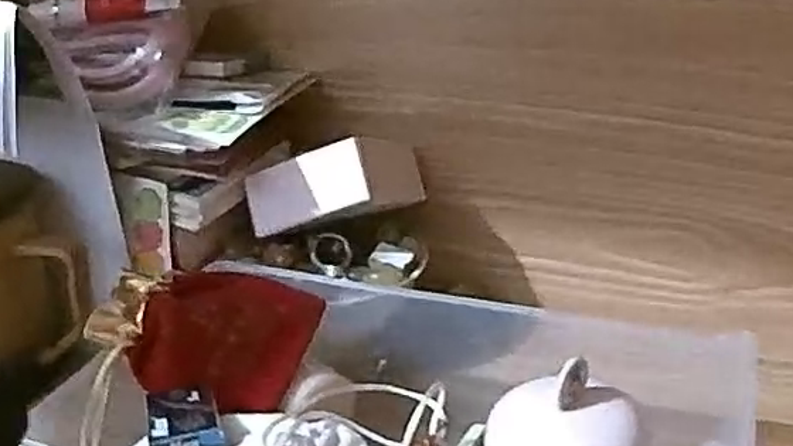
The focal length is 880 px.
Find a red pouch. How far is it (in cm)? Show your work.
Position in the image: (231, 336)
Endpoints: (142, 317), (301, 359)
Span in the image = sqrt((301 - 142)^2 + (359 - 317)^2) = 164 px
Physical span ≈ 6.8 cm
Distance from the camera = focal length * physical span / span in the image = 880 * 6.8 / 164 = 36.5 cm
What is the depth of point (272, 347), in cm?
35.0
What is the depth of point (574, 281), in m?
0.497
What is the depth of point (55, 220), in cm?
42.7
